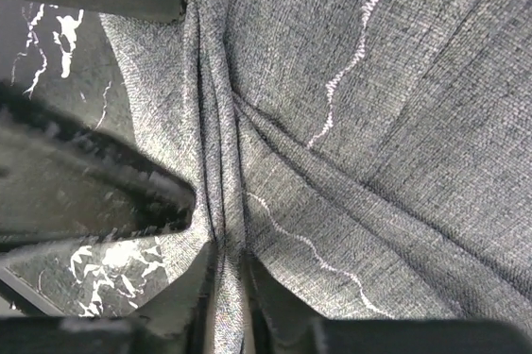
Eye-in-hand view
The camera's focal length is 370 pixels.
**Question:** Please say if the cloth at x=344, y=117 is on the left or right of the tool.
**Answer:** Right, I think.

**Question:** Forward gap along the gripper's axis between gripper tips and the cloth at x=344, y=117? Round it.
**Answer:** 2 cm along the approach axis.

